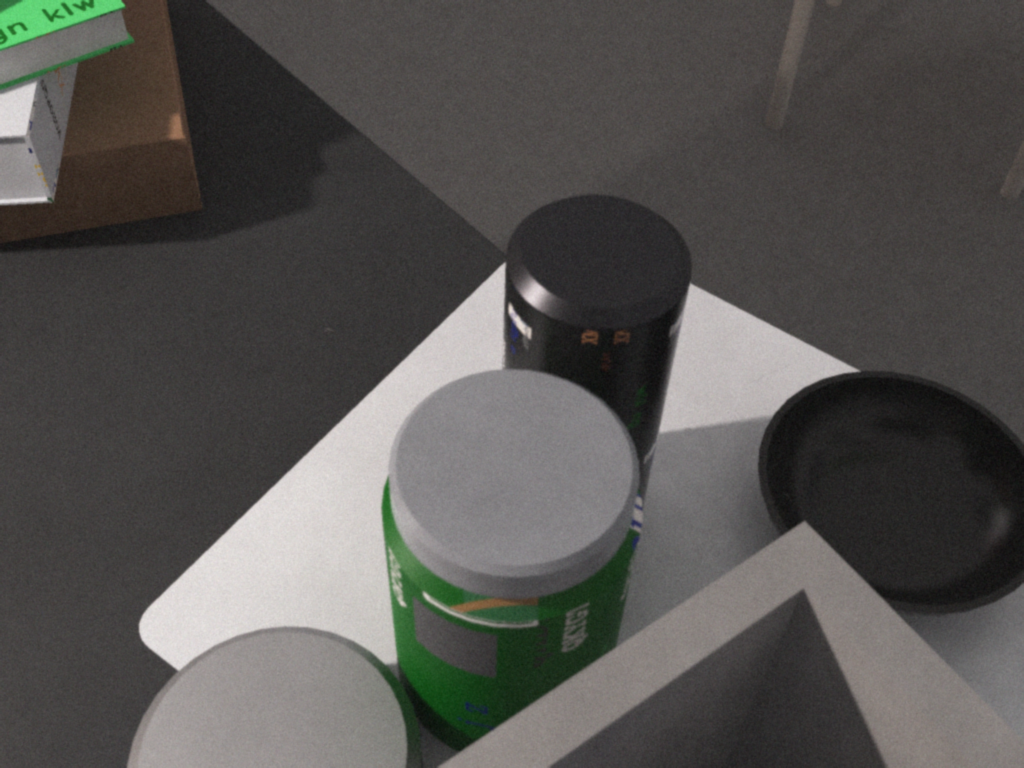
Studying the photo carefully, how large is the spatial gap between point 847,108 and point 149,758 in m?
1.846

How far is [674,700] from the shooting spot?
0.285 meters

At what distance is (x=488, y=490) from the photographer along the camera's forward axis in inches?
11.87

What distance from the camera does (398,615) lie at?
33.9 cm

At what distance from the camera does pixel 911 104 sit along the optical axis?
6.509 feet

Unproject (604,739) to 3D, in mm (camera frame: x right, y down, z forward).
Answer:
(21, 81, 270)

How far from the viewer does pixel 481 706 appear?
344 millimetres

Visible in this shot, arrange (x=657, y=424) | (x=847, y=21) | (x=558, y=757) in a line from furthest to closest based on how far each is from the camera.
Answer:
1. (x=847, y=21)
2. (x=657, y=424)
3. (x=558, y=757)

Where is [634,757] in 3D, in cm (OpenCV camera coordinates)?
(3.1, 9.4, 29.9)

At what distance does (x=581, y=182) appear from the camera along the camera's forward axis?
1.842 m

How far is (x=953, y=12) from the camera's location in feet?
7.058

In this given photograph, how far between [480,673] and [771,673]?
3.10 inches

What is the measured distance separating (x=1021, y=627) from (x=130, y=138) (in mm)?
395

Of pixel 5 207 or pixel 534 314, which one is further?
pixel 5 207

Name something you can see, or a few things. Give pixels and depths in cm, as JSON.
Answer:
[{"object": "jar", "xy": [506, 544], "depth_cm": 29.2}]

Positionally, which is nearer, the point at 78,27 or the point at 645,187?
the point at 78,27

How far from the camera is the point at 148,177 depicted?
512 mm
